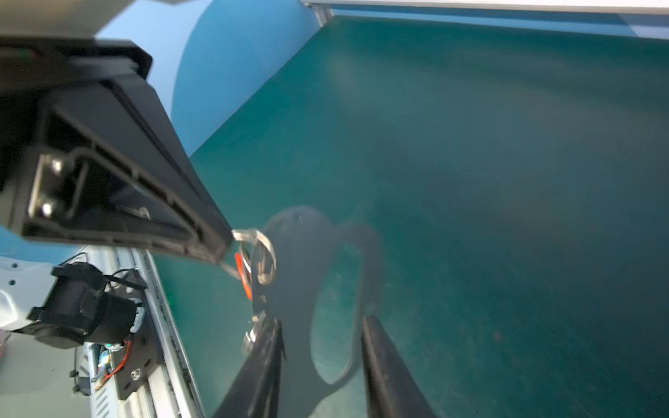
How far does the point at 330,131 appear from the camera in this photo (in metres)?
0.51

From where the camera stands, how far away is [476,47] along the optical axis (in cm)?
47.5

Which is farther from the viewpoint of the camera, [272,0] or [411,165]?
[272,0]

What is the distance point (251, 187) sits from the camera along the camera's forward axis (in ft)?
1.69

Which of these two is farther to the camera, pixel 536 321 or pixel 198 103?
pixel 198 103

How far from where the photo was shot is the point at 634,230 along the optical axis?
0.29 meters

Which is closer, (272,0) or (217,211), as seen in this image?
(217,211)

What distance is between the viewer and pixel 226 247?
0.400 feet

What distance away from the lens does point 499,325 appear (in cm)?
29.3

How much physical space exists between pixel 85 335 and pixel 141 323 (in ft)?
0.26

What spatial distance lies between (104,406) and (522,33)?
84.2 cm

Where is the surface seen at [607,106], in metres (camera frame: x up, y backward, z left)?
(0.121, -0.349, -0.340)

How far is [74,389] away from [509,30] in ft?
2.92

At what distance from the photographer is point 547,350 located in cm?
27.4

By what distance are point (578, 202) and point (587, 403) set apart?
176mm

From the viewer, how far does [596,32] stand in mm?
401

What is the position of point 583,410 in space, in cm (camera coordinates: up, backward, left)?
(-14.7, -25.1, -19.6)
